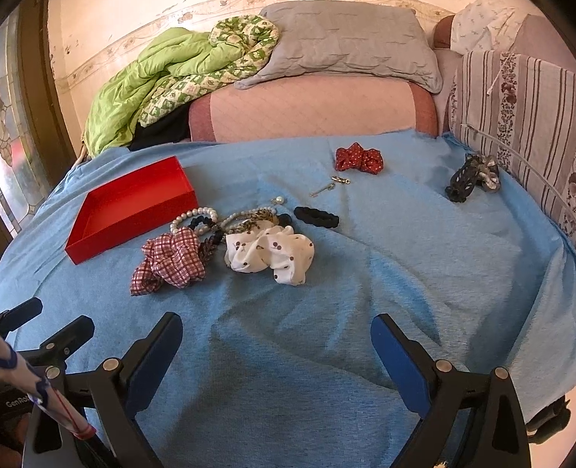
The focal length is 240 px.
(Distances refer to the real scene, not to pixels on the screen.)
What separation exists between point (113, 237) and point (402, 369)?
14.77 inches

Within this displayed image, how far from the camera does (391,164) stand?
1.399ft

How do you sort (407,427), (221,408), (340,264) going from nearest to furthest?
(407,427) < (221,408) < (340,264)

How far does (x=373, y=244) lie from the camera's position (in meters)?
0.256

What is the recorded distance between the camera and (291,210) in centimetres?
32.2

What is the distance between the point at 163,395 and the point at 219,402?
0.158 feet

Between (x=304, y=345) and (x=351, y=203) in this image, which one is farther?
(x=351, y=203)

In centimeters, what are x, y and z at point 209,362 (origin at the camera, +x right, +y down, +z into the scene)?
(-5.9, 9.7, 15.3)

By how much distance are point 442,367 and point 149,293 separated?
247 mm

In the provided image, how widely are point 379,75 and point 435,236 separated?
1.984ft

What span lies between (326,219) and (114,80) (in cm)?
101.0

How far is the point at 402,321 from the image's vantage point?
170 mm

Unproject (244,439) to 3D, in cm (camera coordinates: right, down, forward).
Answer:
(-2.8, 13.7, 11.1)

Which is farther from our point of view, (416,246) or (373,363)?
(416,246)

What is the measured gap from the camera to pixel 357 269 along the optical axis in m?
0.223

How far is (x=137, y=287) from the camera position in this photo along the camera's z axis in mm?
192

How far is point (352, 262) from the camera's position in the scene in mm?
231

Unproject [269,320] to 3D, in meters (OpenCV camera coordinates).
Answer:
(-0.015, 0.072, 0.188)

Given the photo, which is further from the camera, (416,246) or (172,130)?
(172,130)

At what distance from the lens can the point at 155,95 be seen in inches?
24.94

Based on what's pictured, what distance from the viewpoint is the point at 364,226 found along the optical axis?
285mm

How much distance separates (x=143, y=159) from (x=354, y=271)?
2.183ft

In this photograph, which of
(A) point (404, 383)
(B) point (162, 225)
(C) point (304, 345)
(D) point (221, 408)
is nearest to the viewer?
(A) point (404, 383)
